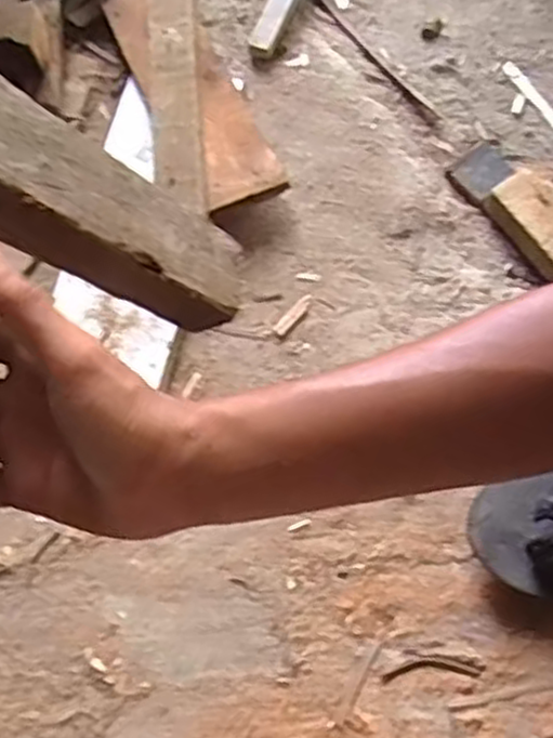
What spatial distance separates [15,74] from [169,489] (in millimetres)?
627

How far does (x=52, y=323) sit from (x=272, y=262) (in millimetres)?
452

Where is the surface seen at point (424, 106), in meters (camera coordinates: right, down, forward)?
(0.163, -0.289, 0.848)

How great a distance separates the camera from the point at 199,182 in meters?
0.750

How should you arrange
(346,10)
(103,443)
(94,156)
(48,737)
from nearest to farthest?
(103,443), (94,156), (48,737), (346,10)

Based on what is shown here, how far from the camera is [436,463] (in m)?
0.350

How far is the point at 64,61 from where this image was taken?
85.0cm

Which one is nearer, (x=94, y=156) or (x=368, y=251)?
(x=94, y=156)

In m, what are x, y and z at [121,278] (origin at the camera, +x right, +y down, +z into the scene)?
(-0.082, -0.049, 0.436)

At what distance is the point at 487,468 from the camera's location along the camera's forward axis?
0.355m

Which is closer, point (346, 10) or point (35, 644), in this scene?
point (35, 644)

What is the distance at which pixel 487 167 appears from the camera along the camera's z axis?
2.655 feet

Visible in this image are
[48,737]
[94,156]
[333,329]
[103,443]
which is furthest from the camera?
[333,329]

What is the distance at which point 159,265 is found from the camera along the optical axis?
44.0cm

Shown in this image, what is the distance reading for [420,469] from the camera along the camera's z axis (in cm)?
35.1

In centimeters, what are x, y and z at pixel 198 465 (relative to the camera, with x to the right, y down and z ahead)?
(-3.2, 4.0, 34.2)

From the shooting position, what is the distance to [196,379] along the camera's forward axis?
2.356 ft

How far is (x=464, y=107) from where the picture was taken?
85.4 centimetres

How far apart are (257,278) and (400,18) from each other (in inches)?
15.84

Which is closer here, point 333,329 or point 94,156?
point 94,156

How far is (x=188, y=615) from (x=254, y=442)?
0.345 metres

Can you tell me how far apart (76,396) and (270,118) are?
1.855ft

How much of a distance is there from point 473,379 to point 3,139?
0.235 meters
